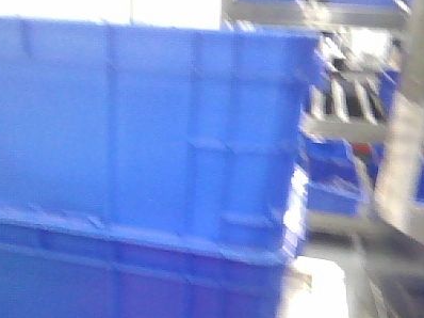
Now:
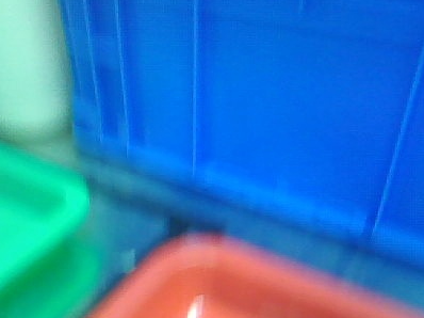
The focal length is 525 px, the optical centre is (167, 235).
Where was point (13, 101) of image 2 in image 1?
out of view
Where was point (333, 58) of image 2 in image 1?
[61, 275]
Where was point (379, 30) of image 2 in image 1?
[83, 260]
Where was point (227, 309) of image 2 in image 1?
out of view
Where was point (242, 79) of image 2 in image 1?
[6, 289]
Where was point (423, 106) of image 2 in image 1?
[117, 302]
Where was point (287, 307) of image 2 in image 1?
out of view
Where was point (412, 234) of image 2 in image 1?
out of view
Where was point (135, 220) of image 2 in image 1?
out of view
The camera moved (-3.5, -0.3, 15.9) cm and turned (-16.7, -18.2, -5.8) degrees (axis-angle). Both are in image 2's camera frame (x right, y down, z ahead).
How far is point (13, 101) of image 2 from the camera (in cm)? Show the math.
Match in image 1: out of view, so can't triangulate
Depth ~ 45.5 cm
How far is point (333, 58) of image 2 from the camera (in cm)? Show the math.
Match in image 1: (61, 275)
Lens distortion: small
With the camera's turn undone = (61, 275) rotated by (16.7, 18.2, 5.8) degrees = (234, 117)
Disparity in x = 234 - 333 = -99 px
Pixels from centre = 234 - 167 = 67 px
Depth = (focal length * move right - pixels from centre * move ahead) / disparity = (525 * (-3.5) - 67 * 15.9) / (-99) = (-1837.5 - 1065.3) / (-99) = -2902.8 / (-99) = 29.3 cm
